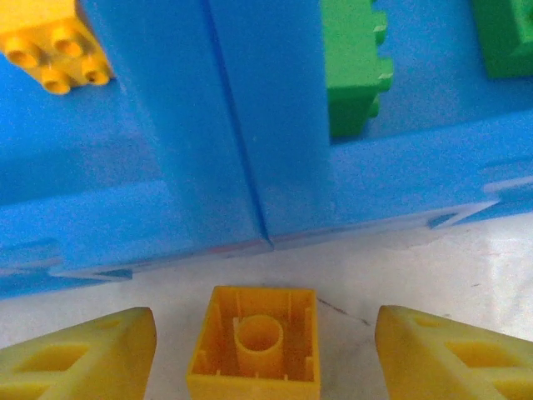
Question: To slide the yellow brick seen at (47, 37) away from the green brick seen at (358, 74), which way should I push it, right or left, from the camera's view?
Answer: left

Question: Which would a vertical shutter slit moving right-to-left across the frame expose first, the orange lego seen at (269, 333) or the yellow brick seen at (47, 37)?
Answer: the orange lego

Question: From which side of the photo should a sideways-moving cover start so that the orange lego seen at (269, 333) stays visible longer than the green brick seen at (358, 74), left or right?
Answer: right

